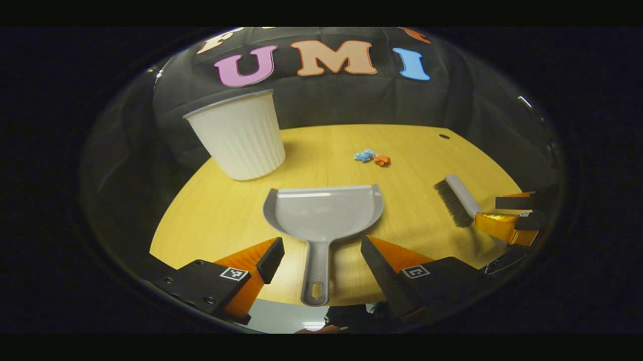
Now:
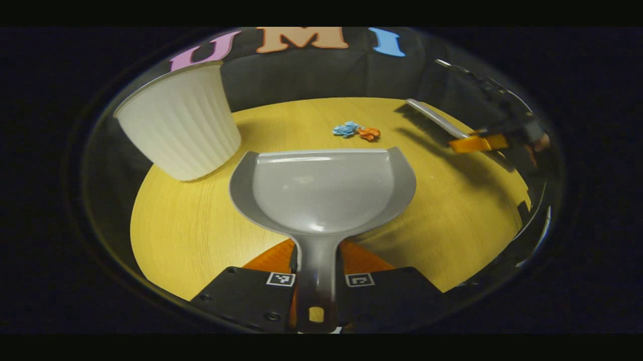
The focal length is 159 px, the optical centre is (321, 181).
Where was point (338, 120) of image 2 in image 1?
[361, 146]
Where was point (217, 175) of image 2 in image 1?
[264, 180]
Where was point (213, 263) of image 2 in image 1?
[248, 237]
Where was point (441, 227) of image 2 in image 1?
[421, 236]
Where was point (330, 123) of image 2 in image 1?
[354, 149]
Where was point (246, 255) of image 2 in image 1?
[275, 233]
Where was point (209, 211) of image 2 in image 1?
[253, 203]
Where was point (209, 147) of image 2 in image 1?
[260, 158]
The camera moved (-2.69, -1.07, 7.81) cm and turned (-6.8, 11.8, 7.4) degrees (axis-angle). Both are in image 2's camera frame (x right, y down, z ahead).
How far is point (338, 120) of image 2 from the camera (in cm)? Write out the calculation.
Same point in image 1: (361, 146)
Lens distortion: too large to triangulate
Depth ≈ 30.2 cm
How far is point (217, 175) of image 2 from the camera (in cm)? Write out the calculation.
Same point in image 1: (264, 180)
Lens distortion: too large to triangulate
Depth ≈ 20.6 cm
